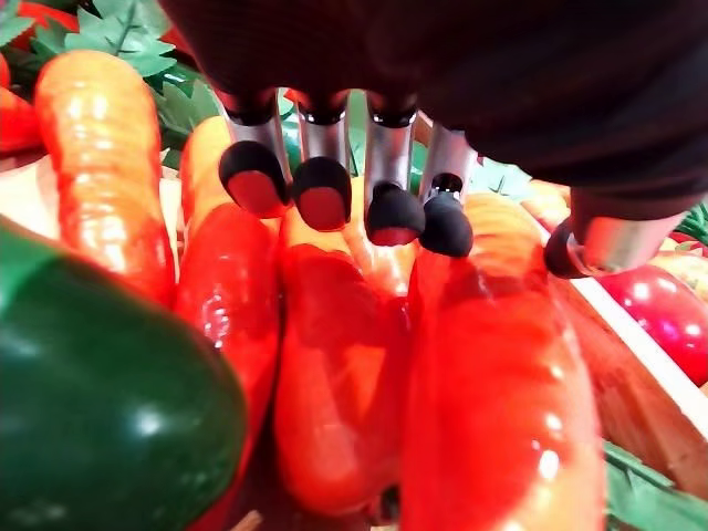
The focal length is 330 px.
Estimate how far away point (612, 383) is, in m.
0.134
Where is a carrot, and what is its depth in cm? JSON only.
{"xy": [502, 450], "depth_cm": 6.9}
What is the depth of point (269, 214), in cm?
10.0
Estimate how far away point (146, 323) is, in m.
0.064
